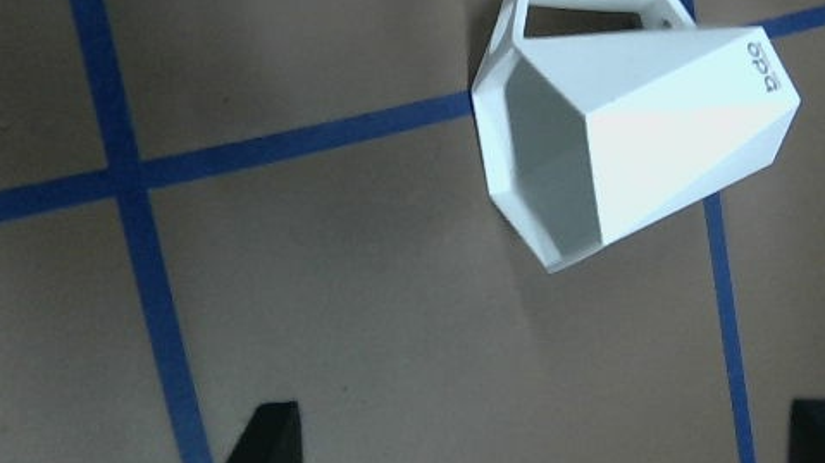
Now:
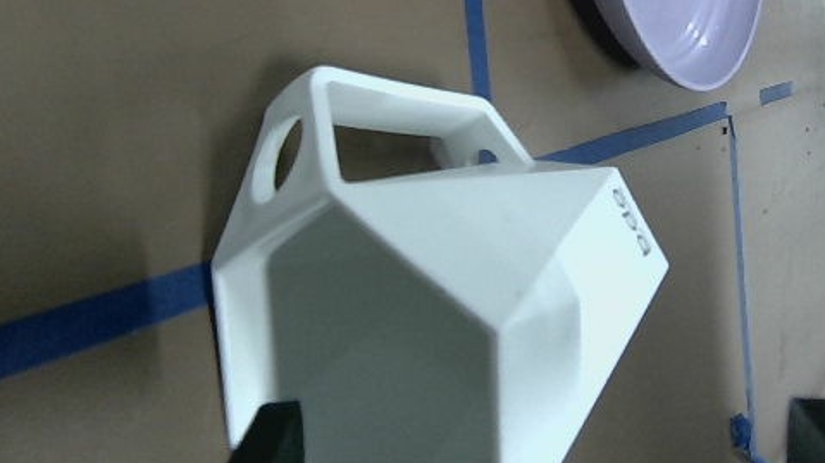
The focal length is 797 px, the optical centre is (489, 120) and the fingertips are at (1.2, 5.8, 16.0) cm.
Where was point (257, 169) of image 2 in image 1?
[494, 34]
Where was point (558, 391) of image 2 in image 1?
[647, 161]
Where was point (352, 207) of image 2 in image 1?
[523, 52]
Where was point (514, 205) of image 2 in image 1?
[640, 52]
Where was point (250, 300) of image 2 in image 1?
[495, 111]
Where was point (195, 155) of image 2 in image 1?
[460, 27]
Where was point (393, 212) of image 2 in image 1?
[548, 55]
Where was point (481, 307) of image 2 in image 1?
[579, 104]
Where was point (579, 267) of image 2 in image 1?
[678, 91]
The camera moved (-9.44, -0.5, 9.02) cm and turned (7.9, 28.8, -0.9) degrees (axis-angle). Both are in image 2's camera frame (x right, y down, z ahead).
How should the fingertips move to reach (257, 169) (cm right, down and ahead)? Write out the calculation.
Match in image 1: (494, 34)
Lens distortion: small
Corrected for the turn = (494, 34) rotated by (-7.9, -28.8, 0.9) degrees = (59, 139)
Parallax in x = 59 − 257 = -198 px
Pixels from centre = 59 − 489 = -430 px
Depth = (focal length × move right − pixels from centre × move ahead) ÷ parallax = (797 × (-9.44) − (-430) × 9.02) ÷ (-198) = (-7523.68 − (-3878.6)) ÷ (-198) = -3645.08 ÷ (-198) = 18.4 cm
Right of the camera = (x − centre x) × depth ÷ focal length = (257 − 489) × 18.4 ÷ 797 = -5.4 cm
Down from the camera = (y − centre y) × depth ÷ focal length = (169 − 120) × 18.4 ÷ 797 = 1.1 cm
Offset = (right, down, depth) − fingertips = (-5.4, 1.1, 18.4) − (1.2, 5.8, 16.0) = (-6.6, -4.7, 2.4) cm
Between the fingers? no
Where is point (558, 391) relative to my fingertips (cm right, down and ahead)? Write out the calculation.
Match in image 1: (647, 161)
Lens distortion: small
Corrected for the turn = (647, 161) rotated by (-7.9, -28.8, 0.9) degrees = (233, 277)
Parallax in x = 233 − 558 = -325 px
Pixels from centre = 233 − 489 = -256 px
Depth = (focal length × move right − pixels from centre × move ahead) ÷ parallax = (797 × (-9.44) − (-256) × 9.02) ÷ (-325) = (-7523.68 − (-2309.12)) ÷ (-325) = -5214.56 ÷ (-325) = 16.0 cm
Right of the camera = (x − centre x) × depth ÷ focal length = (558 − 489) × 16.0 ÷ 797 = 1.4 cm
Down from the camera = (y − centre y) × depth ÷ focal length = (391 − 120) × 16.0 ÷ 797 = 5.4 cm
Offset = (right, down, depth) − fingertips = (1.4, 5.4, 16.0) − (1.2, 5.8, 16.0) = (0.2, -0.4, 0.0) cm
Between the fingers? yes
